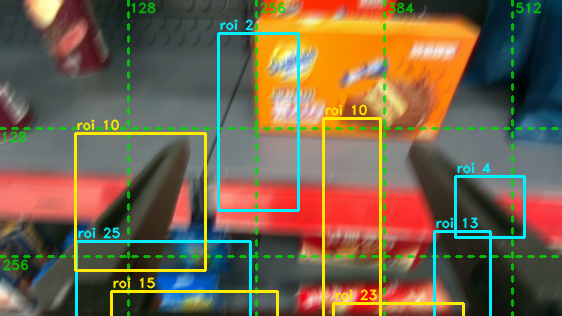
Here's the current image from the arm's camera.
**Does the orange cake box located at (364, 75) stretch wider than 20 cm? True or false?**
false

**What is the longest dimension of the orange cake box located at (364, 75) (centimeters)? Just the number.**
17.4

